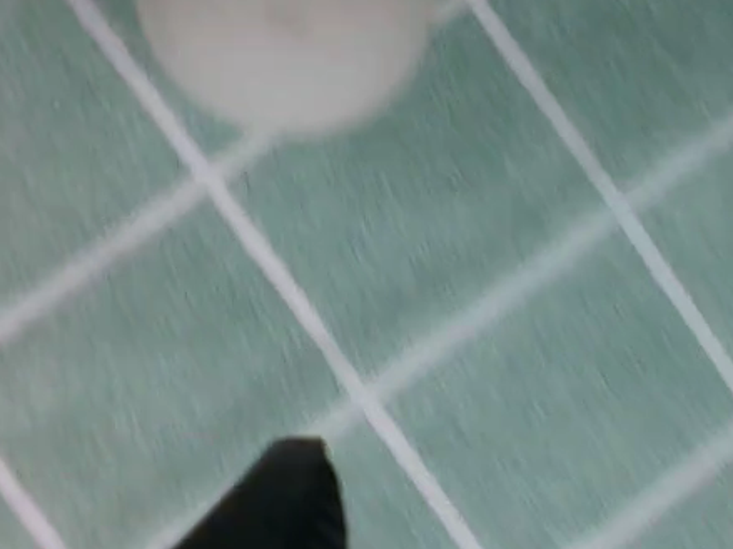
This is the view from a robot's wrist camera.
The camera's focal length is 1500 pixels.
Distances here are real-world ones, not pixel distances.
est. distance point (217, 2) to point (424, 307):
0.062 metres.
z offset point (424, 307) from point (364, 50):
0.037 metres.
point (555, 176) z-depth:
0.225 metres.
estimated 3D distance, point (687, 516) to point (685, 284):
0.036 metres.
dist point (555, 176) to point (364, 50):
0.048 metres.
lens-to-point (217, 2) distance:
0.185 metres.
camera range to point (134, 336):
0.224 metres.
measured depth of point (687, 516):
0.230 metres.
